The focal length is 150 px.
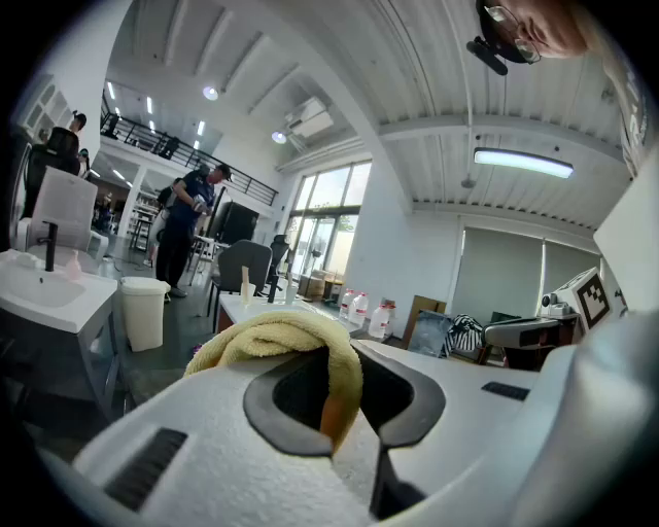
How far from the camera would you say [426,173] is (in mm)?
2094

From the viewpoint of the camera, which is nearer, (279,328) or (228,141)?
(279,328)

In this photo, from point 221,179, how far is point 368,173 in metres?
4.07

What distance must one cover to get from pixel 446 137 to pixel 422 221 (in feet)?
6.04

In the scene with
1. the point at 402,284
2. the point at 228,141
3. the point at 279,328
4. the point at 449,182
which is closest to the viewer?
the point at 279,328

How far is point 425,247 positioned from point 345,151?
158.04 inches

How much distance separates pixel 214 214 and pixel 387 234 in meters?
3.16

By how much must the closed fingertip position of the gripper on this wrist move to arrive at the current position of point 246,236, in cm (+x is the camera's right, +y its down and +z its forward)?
(-104.2, -38.8, 158.0)

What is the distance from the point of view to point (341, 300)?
357.8 centimetres

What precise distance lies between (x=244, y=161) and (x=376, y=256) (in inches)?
234.73

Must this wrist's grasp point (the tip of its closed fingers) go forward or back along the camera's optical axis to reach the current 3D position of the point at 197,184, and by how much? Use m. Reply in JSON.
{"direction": "forward", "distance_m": 1.041}

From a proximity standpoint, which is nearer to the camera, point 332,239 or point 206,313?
point 206,313

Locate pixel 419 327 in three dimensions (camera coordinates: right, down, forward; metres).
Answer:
(1.343, 1.001, 2.191)

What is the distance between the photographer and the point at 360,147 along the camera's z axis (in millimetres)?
4127

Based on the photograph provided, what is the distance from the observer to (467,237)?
2.44 m

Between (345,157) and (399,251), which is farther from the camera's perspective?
(345,157)

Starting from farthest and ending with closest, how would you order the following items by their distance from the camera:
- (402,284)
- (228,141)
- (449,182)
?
1. (228,141)
2. (402,284)
3. (449,182)

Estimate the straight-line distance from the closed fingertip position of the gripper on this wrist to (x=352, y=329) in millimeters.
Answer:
2248

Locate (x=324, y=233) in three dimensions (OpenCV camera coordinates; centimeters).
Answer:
(-28.8, -96.7, 473.7)

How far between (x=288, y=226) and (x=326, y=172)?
8.323 ft

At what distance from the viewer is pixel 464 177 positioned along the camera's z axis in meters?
1.76

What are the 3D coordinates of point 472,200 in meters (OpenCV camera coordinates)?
(2.494, -1.169, 2.168)

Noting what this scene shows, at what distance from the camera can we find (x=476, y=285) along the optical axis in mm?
2224

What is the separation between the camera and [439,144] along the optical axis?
1418 millimetres

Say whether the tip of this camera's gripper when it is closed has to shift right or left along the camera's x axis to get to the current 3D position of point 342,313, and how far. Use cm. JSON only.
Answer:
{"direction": "right", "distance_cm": 13.9}

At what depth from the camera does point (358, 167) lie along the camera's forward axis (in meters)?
4.50

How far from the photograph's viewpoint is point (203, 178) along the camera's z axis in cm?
118.4
